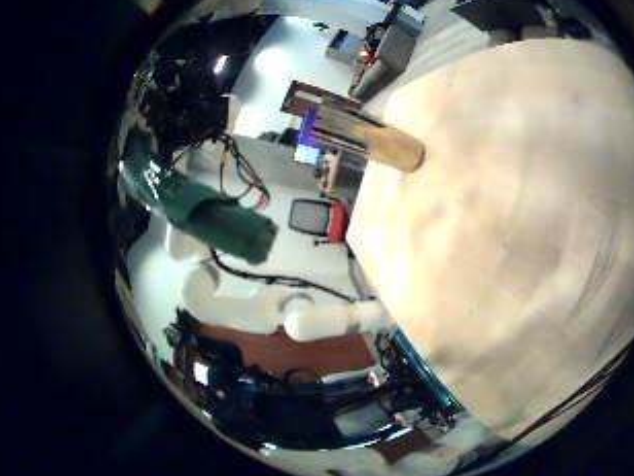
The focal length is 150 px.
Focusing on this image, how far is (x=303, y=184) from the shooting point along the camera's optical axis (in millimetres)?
2389

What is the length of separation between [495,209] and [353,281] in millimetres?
2150

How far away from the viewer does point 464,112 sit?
0.15 m

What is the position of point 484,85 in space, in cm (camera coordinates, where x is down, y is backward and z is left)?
(-30.1, -7.5, -29.8)

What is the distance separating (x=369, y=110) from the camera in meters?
2.03

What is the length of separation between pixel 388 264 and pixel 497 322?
31.8 centimetres

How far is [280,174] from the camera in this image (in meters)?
2.32

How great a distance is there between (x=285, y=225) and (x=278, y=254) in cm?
42.1

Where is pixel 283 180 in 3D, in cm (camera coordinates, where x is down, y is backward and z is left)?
(-84.2, -235.7, 55.7)

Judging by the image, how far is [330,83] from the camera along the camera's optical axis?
2412 millimetres

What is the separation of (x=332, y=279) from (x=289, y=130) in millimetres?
2842

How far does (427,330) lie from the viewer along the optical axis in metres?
0.26

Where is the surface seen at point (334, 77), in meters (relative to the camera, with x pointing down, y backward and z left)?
(-3.426, -2.318, -0.002)

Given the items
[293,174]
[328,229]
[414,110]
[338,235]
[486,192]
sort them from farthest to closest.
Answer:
[293,174], [328,229], [338,235], [414,110], [486,192]

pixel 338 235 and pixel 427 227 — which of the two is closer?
pixel 427 227

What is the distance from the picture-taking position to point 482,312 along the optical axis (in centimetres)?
14.1

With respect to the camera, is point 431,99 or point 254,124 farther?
point 254,124

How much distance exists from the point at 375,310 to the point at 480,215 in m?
0.39

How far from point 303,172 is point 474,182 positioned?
239.3 centimetres

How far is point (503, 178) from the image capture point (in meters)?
0.10

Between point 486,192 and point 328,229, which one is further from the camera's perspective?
point 328,229

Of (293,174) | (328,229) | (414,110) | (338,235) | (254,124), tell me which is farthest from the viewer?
(254,124)

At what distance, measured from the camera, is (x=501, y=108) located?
0.215ft
